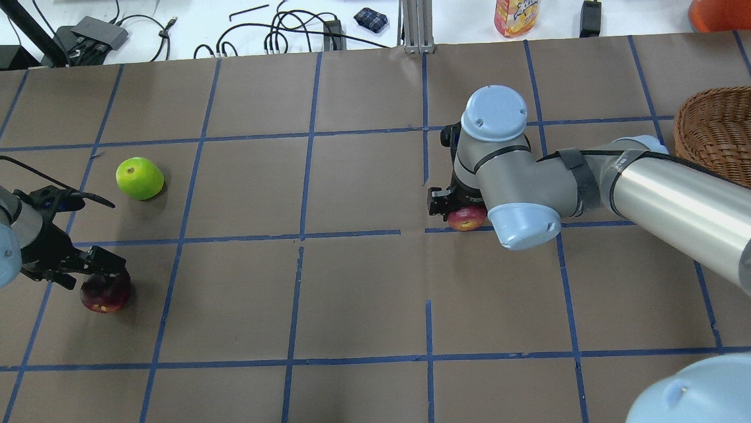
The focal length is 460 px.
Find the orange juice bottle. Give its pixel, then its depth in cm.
(512, 18), 116.3 cm
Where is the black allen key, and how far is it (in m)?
(260, 7), 1.285 m
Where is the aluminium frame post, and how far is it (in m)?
(418, 14), 0.976 m
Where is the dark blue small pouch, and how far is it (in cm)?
(374, 20), 120.6 cm
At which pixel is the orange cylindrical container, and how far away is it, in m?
(705, 15), 1.105 m
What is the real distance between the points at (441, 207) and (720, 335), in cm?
51.4
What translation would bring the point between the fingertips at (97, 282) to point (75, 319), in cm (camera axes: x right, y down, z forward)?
-6.0, 7.0, 2.7
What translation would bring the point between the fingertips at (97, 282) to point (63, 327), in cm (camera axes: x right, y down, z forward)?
-7.7, 8.3, 2.0
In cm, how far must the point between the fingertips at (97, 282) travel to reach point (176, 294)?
12.9
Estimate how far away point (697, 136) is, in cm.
91.6
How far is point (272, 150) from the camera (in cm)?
98.6
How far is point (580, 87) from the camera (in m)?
1.001
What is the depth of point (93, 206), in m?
0.946
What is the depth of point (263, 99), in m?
1.040
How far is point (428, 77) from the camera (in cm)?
103.8
